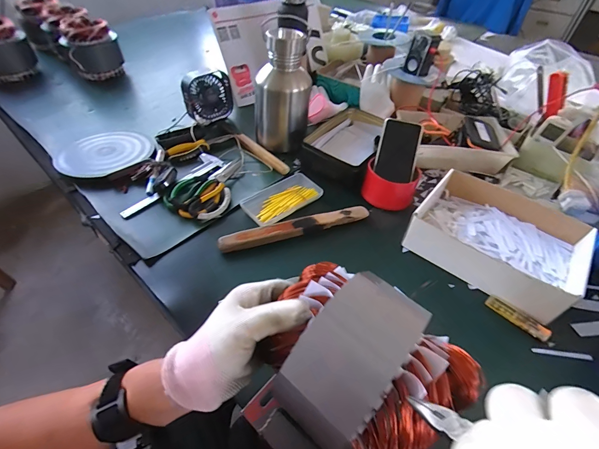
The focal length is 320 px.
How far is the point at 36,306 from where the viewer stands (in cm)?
132.0

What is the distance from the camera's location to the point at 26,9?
3.359 feet

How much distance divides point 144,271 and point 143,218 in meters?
0.12

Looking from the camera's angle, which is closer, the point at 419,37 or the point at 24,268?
the point at 419,37

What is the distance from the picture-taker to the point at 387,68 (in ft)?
2.71

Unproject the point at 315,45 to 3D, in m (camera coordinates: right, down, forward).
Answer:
(0.048, -0.549, 0.969)

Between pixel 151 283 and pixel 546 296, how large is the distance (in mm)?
585

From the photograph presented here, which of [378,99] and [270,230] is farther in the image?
[378,99]

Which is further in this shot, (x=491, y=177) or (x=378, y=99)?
(x=378, y=99)

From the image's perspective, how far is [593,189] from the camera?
25.19 inches

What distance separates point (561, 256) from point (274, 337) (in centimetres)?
51.9

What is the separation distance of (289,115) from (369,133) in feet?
0.62

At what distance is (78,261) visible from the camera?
1387 mm

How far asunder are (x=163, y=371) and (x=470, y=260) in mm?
455

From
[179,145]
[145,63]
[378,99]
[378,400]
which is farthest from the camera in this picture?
[145,63]

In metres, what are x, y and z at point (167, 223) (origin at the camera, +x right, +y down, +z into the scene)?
(-0.239, -0.001, 0.573)

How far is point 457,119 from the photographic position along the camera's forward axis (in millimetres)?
803

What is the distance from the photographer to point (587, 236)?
20.53 inches

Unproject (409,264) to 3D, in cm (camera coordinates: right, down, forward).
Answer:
(19.2, 7.0, 55.2)

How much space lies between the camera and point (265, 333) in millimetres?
266

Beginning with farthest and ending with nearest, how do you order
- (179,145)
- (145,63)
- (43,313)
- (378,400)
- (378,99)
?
(43,313)
(145,63)
(378,99)
(179,145)
(378,400)

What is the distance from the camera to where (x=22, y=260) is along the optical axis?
4.734 ft

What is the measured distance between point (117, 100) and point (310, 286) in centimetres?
94.5
